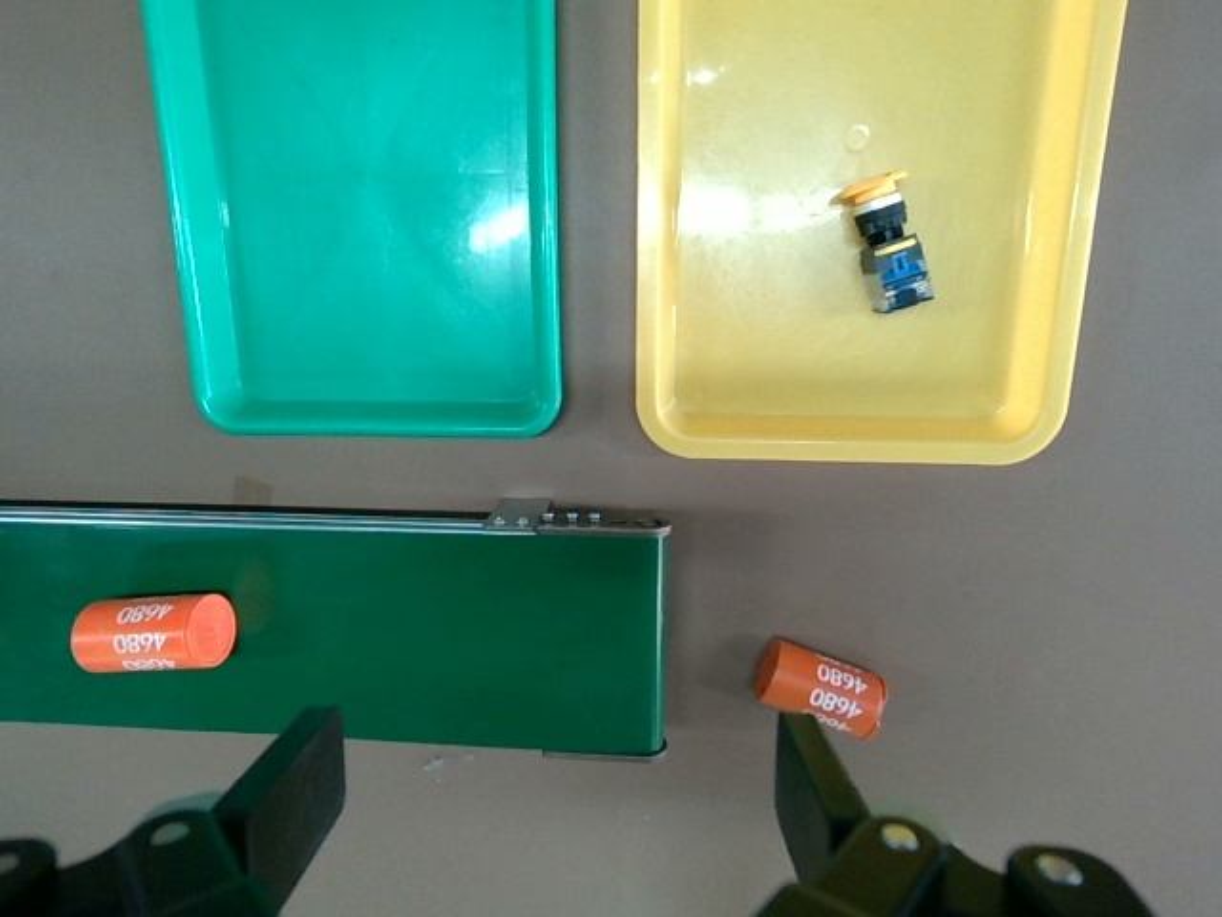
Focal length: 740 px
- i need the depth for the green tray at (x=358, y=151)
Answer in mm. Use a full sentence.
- From the lens, the green tray at (x=358, y=151) is about 475 millimeters away.
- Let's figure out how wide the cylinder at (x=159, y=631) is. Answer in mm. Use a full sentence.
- The real width of the cylinder at (x=159, y=631) is roughly 46 millimeters.
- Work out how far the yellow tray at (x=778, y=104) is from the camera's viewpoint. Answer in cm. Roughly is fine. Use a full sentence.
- The camera is separated from the yellow tray at (x=778, y=104) by 45 centimeters.
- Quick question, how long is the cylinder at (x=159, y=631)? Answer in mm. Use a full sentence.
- Judging from the image, the cylinder at (x=159, y=631) is about 101 millimeters long.
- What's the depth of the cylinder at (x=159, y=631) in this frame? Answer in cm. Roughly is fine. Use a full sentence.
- The depth of the cylinder at (x=159, y=631) is 46 centimeters.
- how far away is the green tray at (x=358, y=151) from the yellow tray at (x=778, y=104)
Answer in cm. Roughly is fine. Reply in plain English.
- Straight-line distance, the yellow tray at (x=778, y=104) to the green tray at (x=358, y=151): 27 centimeters.
